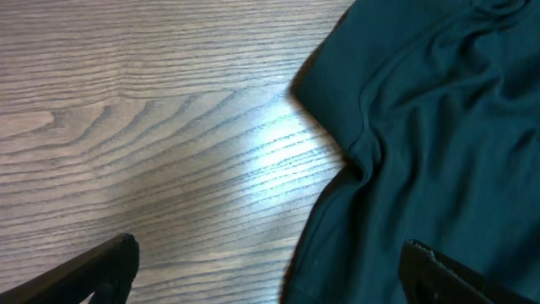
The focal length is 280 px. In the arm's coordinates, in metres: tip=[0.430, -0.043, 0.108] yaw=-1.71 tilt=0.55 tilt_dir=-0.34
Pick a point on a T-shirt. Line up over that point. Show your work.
T-shirt: pixel (418, 89)
Spot straight below the gripper: (251, 209)
Gap right in the picture ≈ 0.141 m
Gap up in the picture ≈ 0.098 m
Picture right, in the arm's axes = (cos(yaw), sin(yaw)) = (cos(-1.71), sin(-1.71)) = (-0.139, -0.990)
Picture up, in the arm's axes = (-sin(yaw), cos(yaw)) = (0.990, -0.139)
Move = gap right × picture right + gap up × picture up = 0.141 × (-0.139, -0.990) + 0.098 × (0.990, -0.139) = (0.077, -0.153) m
New position = tip + move = (0.430, -0.043) + (0.077, -0.153) = (0.507, -0.196) m
Length of the move = √(0.077² + (-0.153)²) = 0.171 m
Lined up before the move (within 0.02 m)? 0.171 ≥ 0.02, so no
